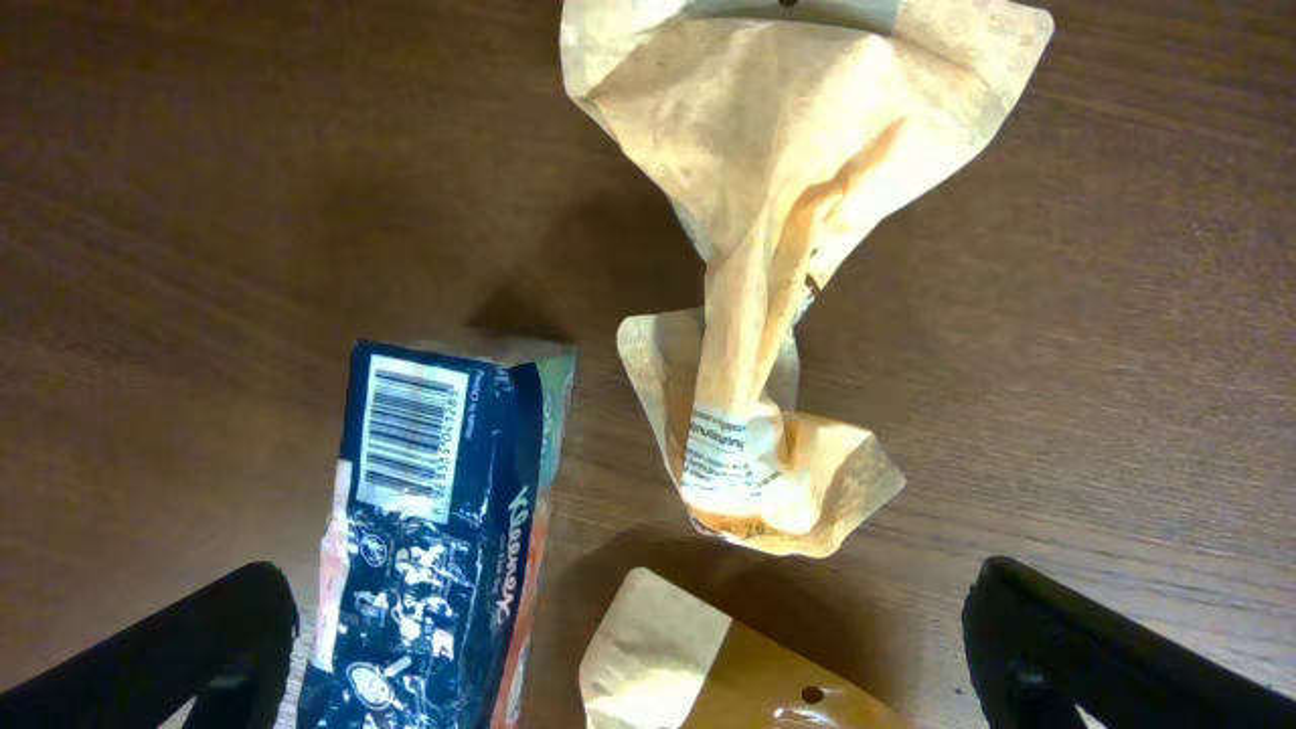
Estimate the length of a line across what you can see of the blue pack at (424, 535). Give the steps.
Actual span ≈ 7.0 cm
Endpoints: (330, 520), (542, 554)
Apparent span = √((542 - 330)² + (554 - 520)²) = 215 px
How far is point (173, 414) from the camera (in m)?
0.287
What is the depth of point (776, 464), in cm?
19.3
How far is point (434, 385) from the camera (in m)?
0.188
